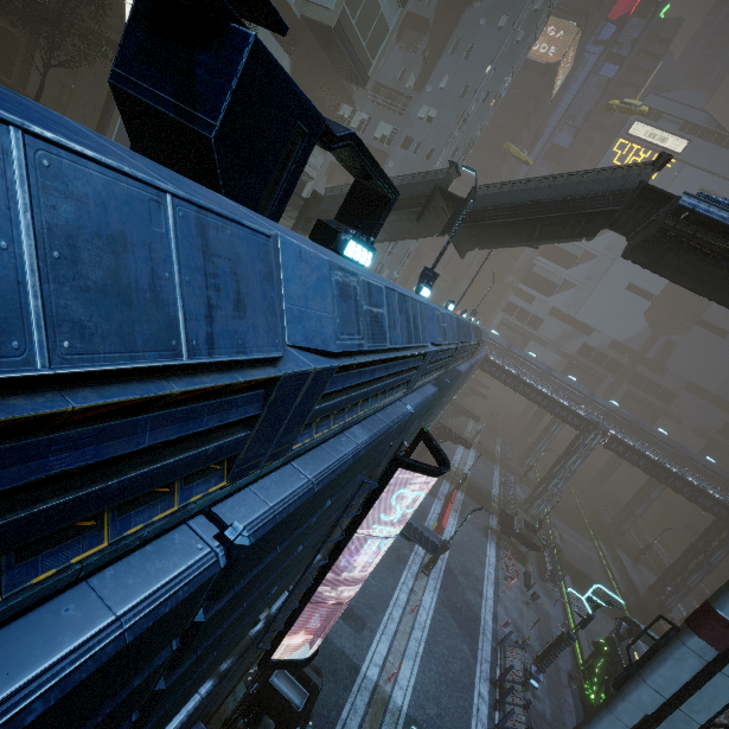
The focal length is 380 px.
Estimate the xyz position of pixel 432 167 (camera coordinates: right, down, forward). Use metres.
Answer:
(6.57, -19.26, 37.28)

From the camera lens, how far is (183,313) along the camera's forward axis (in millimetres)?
1999

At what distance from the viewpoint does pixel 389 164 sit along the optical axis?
125 ft

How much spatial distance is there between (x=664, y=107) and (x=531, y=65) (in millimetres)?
29886

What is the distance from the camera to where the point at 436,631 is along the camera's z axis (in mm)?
19534

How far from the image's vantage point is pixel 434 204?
16599 millimetres

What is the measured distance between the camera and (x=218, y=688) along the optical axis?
758cm

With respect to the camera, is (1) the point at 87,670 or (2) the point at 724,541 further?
(2) the point at 724,541

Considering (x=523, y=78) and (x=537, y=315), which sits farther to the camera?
(x=537, y=315)

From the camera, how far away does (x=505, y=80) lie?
40526mm

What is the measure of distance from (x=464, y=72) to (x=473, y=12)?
5.11 m

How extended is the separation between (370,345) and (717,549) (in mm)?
46425

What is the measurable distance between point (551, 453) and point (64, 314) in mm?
89088

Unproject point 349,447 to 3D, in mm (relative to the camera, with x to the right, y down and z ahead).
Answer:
(-224, 1176, 5363)

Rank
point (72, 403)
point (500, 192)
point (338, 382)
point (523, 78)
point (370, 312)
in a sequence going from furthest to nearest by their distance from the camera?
point (523, 78) > point (500, 192) > point (370, 312) > point (338, 382) > point (72, 403)

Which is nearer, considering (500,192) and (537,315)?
(500,192)

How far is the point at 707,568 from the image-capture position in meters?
34.7

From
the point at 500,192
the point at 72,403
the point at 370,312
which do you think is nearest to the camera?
the point at 72,403

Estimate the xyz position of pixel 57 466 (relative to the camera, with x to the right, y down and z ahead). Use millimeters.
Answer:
(-1296, 430, 1582)

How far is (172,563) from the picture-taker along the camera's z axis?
254 cm

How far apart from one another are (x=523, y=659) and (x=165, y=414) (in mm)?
26699

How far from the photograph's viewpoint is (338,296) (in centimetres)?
392

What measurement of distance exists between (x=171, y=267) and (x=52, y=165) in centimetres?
60
